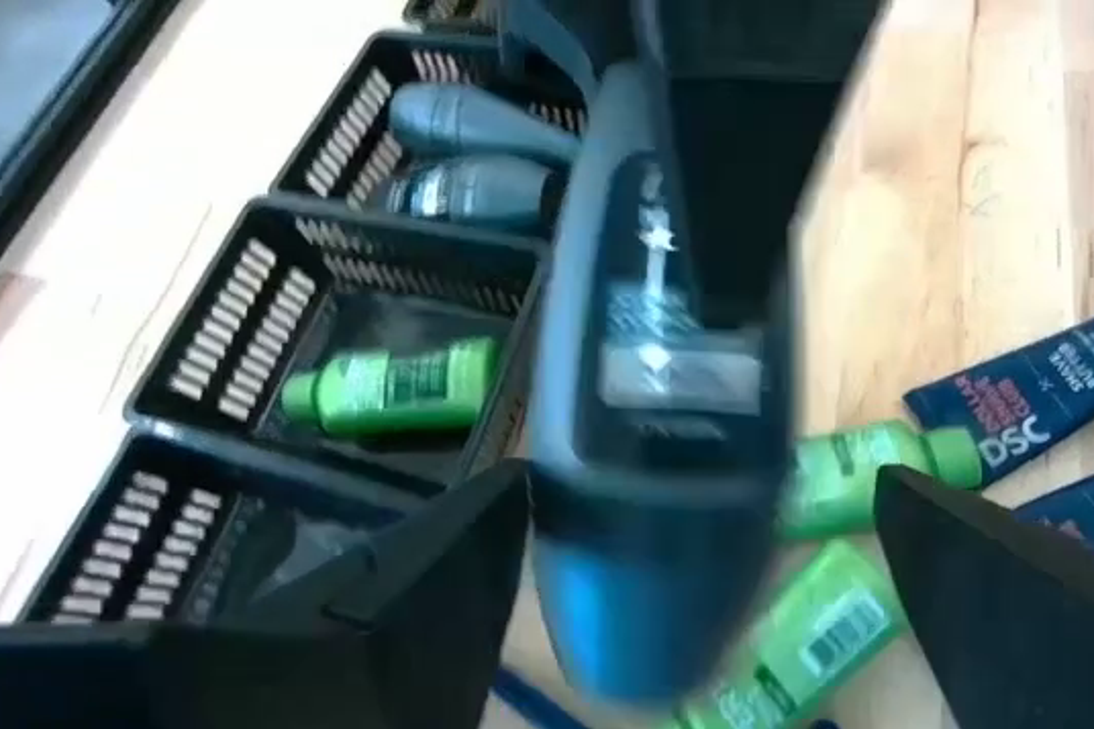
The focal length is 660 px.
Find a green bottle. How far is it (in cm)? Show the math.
Position in the image: (378, 395)
Endpoints: (386, 351), (396, 432)
Span in pixels = √((396 - 386)² + (432 - 351)²) = 82 px
Real span ≈ 3.7 cm
Distance from the camera = focal length · real span / span in pixels = 660 · 3.7 / 82 = 29.8 cm
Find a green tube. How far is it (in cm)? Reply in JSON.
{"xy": [831, 621], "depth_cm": 21.7}
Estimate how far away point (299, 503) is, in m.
0.282
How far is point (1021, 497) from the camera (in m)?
0.249
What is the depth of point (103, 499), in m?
0.259
